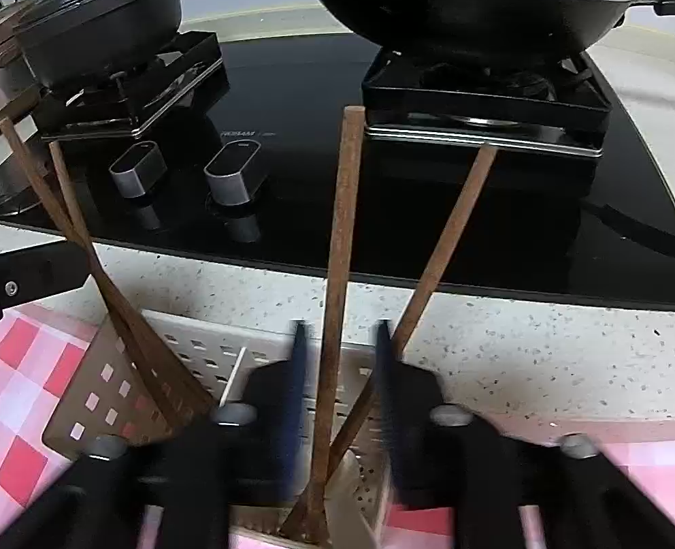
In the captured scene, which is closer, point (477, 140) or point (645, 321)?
point (645, 321)

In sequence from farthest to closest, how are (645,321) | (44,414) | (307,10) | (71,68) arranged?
(307,10)
(71,68)
(44,414)
(645,321)

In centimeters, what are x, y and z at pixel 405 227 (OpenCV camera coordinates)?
(4.5, -3.0, 27.3)

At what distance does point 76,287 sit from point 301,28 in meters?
0.610

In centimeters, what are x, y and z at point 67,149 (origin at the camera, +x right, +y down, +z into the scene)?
(-34.4, -14.9, 43.4)

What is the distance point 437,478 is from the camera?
7.2 cm

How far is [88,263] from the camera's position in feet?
0.504

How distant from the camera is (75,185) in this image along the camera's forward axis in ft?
1.222

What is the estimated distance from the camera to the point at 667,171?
28.7cm

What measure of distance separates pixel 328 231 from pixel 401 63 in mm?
161

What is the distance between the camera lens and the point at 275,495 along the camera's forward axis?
0.223ft

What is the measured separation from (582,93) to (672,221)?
126 mm

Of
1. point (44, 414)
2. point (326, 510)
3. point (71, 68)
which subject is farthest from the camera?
point (71, 68)

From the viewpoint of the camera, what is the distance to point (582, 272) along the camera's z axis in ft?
0.753

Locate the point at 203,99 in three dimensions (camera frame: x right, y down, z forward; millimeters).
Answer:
(-163, -208, 455)

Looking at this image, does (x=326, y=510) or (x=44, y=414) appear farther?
(x=44, y=414)

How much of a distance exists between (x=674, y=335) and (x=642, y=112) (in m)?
0.307

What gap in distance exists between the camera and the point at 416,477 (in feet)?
0.238

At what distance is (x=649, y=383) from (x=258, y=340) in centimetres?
20.7

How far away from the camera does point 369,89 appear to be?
31.4 centimetres

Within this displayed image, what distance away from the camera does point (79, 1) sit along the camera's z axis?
30.8 cm

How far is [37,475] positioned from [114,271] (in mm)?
209

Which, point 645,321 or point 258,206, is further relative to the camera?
point 258,206
